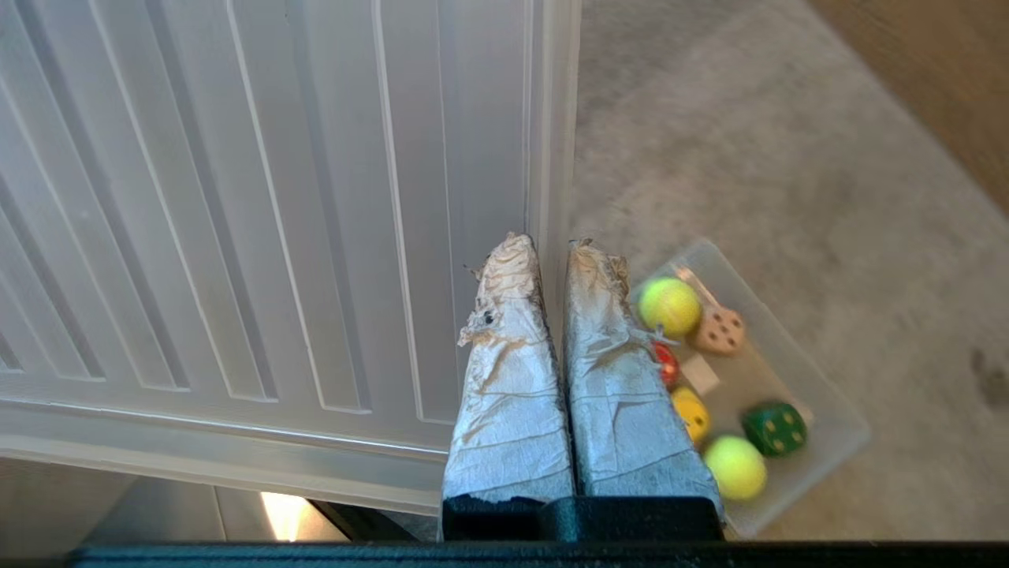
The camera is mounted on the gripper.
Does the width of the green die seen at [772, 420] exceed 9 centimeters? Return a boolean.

False

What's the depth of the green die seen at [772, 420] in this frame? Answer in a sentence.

The green die seen at [772, 420] is at a depth of 56.2 centimeters.

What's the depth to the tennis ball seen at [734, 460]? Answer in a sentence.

The depth of the tennis ball seen at [734, 460] is 54.7 centimeters.

